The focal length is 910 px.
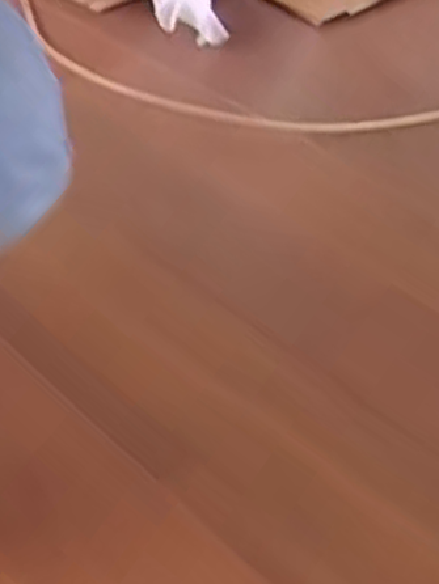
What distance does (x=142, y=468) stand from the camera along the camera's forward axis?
617 millimetres

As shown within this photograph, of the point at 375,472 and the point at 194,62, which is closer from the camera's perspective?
the point at 375,472

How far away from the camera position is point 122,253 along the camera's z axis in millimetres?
819

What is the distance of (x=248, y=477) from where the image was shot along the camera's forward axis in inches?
24.77

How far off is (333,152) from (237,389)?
0.363 meters

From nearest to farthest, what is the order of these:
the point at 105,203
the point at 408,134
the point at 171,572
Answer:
1. the point at 171,572
2. the point at 105,203
3. the point at 408,134

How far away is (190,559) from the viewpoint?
0.569 metres

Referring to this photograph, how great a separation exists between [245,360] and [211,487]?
13.4 cm

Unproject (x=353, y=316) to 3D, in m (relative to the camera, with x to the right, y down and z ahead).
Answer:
(0.111, 0.019, 0.769)

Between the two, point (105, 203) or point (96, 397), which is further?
point (105, 203)

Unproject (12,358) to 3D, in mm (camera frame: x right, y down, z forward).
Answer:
(-154, 49, 674)

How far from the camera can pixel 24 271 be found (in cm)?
75.9

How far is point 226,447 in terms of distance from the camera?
2.121ft

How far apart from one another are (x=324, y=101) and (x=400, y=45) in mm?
128

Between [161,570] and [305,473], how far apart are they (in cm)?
13.2

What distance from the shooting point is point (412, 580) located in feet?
1.929

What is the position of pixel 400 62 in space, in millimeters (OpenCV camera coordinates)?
(245, -311, 1223)

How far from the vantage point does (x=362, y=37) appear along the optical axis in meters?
1.215

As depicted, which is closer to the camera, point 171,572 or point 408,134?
point 171,572

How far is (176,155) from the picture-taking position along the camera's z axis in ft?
3.076

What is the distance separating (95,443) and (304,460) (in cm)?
14.7

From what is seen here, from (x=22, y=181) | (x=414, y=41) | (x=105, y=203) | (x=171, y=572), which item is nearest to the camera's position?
(x=22, y=181)

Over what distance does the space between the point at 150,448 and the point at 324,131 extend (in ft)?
1.611
